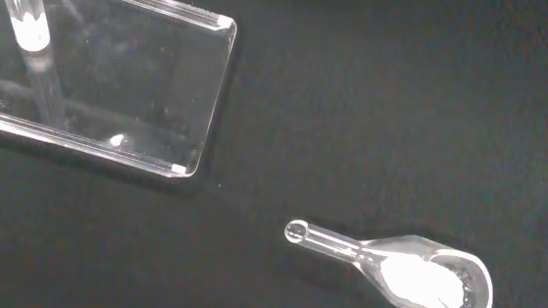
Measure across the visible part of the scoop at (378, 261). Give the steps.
Physical size: about 10.9 cm
Edges: (284, 229), (493, 301)
Size in the image = sqrt((493 - 284)^2 + (301 - 229)^2) = 221 px
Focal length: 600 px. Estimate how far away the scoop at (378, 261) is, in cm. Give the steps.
Distance from the camera = focal length * physical size / size in the image = 600 * 10.9 / 221 = 29.6 cm
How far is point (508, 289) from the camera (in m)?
0.311
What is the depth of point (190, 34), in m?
0.327
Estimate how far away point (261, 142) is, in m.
0.314
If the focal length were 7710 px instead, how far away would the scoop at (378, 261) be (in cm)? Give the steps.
Distance from the camera = focal length * physical size / size in the image = 7710 * 10.9 / 221 = 380.3 cm
